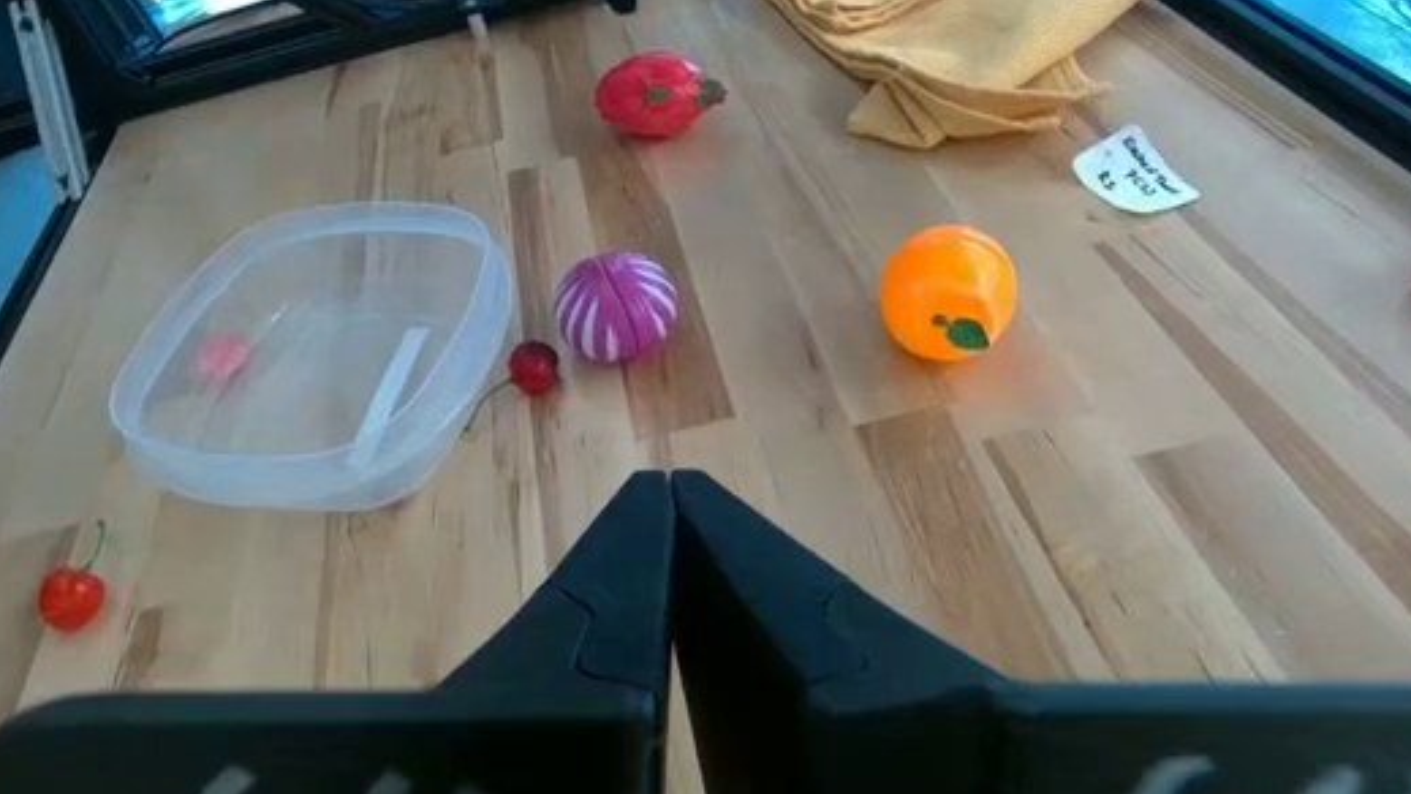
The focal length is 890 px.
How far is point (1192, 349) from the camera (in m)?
0.356
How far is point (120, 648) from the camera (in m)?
0.357
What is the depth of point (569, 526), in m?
0.356
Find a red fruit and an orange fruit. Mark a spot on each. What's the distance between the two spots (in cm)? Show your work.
Red fruit: pixel (659, 91), depth ~ 51.7 cm
Orange fruit: pixel (947, 286), depth ~ 35.1 cm
Offset across the image ~ 16.3 cm
Depth offset = 51.7 - 35.1 = 16.6 cm
Straight-line distance = sqrt(offset across the image**2 + depth offset**2) = sqrt(16.3**2 + 16.6**2) = 23.3 cm
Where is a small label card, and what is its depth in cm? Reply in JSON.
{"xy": [1124, 172], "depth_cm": 43.4}
